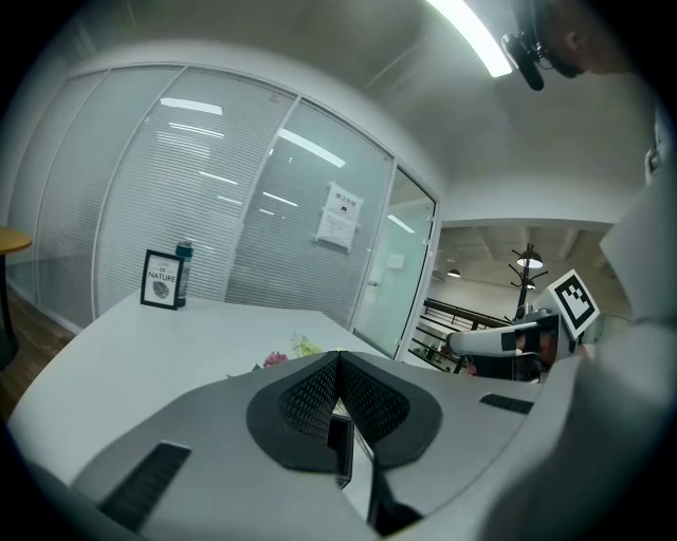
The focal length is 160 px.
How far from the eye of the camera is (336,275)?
133.3 centimetres

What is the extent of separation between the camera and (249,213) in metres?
0.956

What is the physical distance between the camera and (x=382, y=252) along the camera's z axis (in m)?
1.813

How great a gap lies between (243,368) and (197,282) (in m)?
0.857

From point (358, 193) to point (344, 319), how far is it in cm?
114.7

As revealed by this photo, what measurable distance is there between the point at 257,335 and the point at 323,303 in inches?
31.63

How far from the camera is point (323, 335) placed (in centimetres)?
70.0

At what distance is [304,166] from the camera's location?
1.078 m

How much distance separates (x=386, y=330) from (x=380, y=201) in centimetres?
160.3

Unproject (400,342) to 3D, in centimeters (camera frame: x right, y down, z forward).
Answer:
(82.3, 94.7, 194.5)

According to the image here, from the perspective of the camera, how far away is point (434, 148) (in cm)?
179.7

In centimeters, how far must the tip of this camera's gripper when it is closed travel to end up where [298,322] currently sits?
71.4

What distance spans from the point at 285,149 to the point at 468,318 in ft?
8.239

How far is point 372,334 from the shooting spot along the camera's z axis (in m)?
2.083

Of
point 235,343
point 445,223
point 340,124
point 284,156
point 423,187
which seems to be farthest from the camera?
point 445,223

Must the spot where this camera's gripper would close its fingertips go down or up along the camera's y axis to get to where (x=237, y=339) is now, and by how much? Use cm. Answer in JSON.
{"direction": "down", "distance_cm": 17.1}

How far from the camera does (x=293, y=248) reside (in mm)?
1135

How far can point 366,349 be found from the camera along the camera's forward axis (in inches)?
25.96

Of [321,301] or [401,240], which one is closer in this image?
[321,301]

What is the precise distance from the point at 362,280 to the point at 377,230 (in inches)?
19.43

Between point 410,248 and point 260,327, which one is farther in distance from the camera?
point 410,248

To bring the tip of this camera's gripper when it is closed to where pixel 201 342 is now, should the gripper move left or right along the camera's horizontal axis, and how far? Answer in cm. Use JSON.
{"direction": "left", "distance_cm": 40.7}

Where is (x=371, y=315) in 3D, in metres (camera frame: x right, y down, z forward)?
(0.450, 0.590, 2.092)

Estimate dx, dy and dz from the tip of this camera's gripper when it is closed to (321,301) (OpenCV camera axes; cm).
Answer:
(-15.1, 19.2, 118.5)

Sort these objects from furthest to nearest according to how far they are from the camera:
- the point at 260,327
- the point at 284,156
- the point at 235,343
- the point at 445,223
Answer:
the point at 445,223
the point at 284,156
the point at 260,327
the point at 235,343

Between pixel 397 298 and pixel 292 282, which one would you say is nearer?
pixel 292 282

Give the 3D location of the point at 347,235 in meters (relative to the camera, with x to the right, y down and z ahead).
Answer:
(0.076, -0.313, 1.327)
